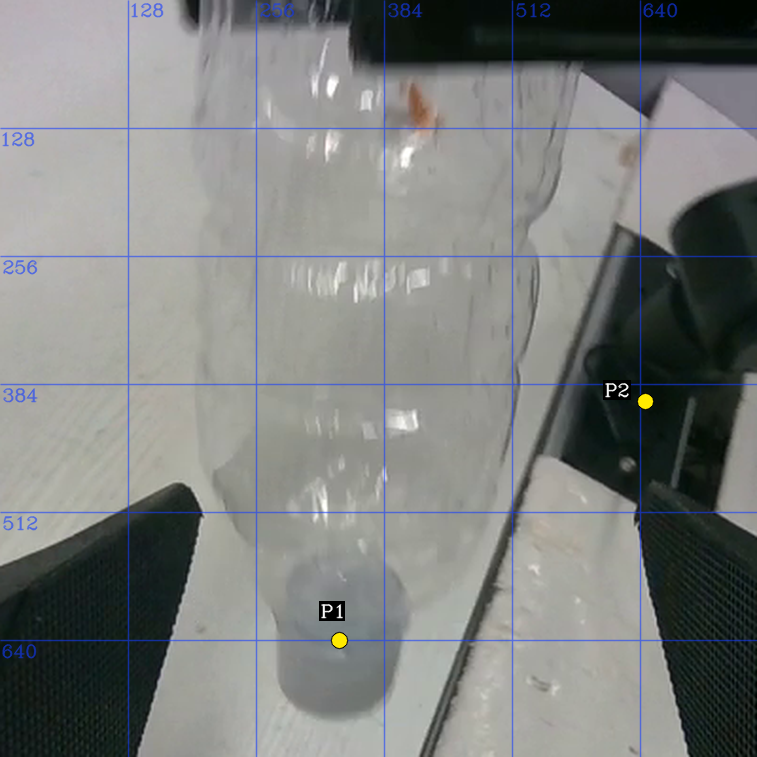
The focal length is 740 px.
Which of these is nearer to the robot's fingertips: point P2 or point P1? point P1
